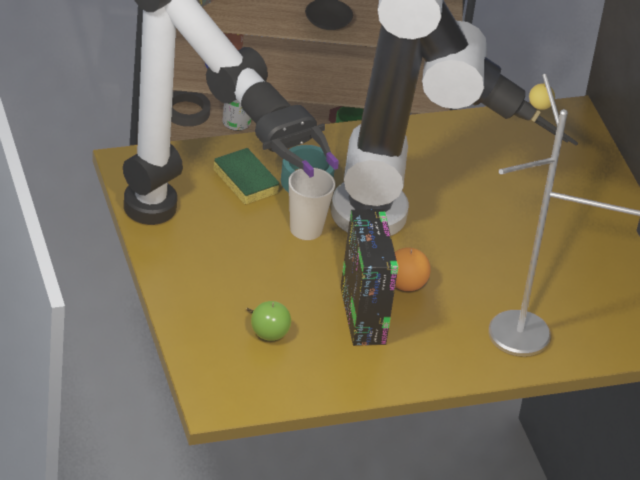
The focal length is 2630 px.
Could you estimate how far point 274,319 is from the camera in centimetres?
447.6

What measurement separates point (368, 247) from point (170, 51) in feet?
1.563

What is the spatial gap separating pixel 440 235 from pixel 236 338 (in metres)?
0.474

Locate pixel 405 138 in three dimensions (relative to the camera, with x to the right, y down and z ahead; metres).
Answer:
(0.153, -0.182, 4.725)

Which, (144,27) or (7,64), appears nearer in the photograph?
(144,27)

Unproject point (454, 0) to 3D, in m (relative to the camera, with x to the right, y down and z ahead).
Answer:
(0.304, -0.541, 5.949)

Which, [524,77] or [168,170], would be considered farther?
[524,77]

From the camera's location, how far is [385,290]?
444.9cm

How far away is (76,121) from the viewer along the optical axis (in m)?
6.332

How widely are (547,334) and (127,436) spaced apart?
1303mm

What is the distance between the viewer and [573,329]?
4612mm

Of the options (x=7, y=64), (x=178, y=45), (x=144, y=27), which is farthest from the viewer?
(x=7, y=64)

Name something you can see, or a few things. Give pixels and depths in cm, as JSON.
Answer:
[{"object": "ball", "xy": [540, 97], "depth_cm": 431.5}, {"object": "sponge", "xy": [246, 175], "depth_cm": 479.7}]

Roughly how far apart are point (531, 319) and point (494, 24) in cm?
229.2

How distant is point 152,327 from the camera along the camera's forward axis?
4525 mm

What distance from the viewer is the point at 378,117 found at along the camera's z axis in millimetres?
4589

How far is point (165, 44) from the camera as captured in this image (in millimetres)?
4472

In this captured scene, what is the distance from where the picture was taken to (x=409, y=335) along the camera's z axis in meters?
4.561
